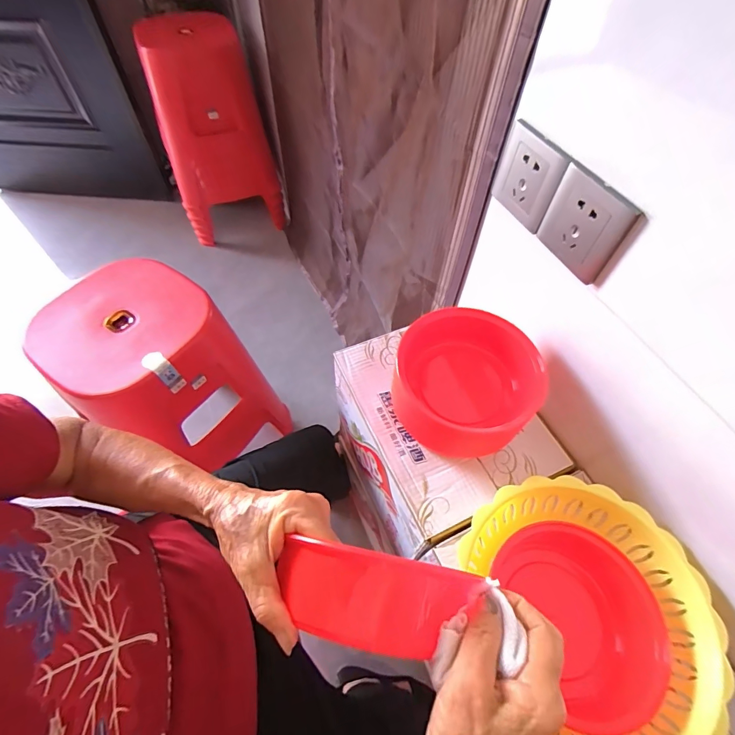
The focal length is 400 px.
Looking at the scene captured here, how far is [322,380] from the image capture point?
4.126ft

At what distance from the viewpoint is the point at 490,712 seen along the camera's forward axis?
0.699 ft

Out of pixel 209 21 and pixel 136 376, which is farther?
pixel 209 21

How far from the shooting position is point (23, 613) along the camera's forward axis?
222 millimetres

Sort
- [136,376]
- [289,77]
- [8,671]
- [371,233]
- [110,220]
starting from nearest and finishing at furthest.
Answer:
[8,671], [136,376], [371,233], [289,77], [110,220]

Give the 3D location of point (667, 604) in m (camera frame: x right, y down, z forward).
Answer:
(0.309, 0.244, 0.409)

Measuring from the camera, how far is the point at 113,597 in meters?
0.285

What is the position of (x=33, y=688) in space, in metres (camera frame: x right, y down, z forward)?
(-0.178, 0.171, 0.211)

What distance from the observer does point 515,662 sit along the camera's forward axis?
0.229 m

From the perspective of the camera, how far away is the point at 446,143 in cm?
54.2

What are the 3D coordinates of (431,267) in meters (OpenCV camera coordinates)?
(0.115, -0.180, 0.715)

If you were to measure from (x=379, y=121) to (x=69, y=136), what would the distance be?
151.9cm

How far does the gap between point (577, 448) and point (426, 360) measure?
0.782 feet

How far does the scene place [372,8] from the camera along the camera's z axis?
579mm

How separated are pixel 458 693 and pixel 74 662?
22.7cm

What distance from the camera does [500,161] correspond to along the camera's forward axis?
46.4 centimetres

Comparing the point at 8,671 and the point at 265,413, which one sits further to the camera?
the point at 265,413

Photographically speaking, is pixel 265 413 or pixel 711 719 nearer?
pixel 711 719

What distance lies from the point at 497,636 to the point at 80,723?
0.246m

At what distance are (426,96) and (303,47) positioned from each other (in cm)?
65.1

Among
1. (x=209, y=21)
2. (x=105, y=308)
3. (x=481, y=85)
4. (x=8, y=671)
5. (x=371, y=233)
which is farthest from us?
(x=209, y=21)

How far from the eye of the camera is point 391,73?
607mm

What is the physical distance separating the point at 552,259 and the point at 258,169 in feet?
3.959
